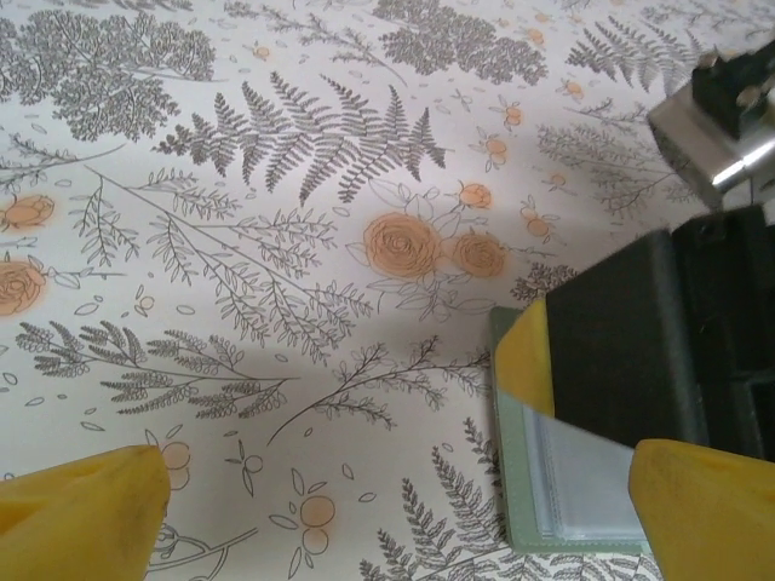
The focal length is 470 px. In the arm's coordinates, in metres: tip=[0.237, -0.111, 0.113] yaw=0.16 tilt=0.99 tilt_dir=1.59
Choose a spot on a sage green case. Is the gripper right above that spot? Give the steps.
Sage green case: pixel (515, 485)
Spot straight below the gripper: (345, 511)
Offset right in the picture ~ 0.068 m
Offset up in the picture ~ 0.009 m
Picture right, in the arm's axes = (cos(yaw), sin(yaw)) = (cos(0.16), sin(0.16)) = (0.987, 0.159)
Picture up, in the arm's axes = (-sin(yaw), cos(yaw)) = (-0.159, 0.987)
Move = offset right * picture right + offset up * picture up = 0.068 * (0.987, 0.159) + 0.009 * (-0.159, 0.987) = (0.066, 0.020) m
Goal = tip + move = (0.237, -0.111) + (0.066, 0.020) = (0.303, -0.091) m
Distance to move = sqrt(0.066**2 + 0.020**2) = 0.069 m
Lined up (within 0.02 m)? 0.069 >= 0.02, so no
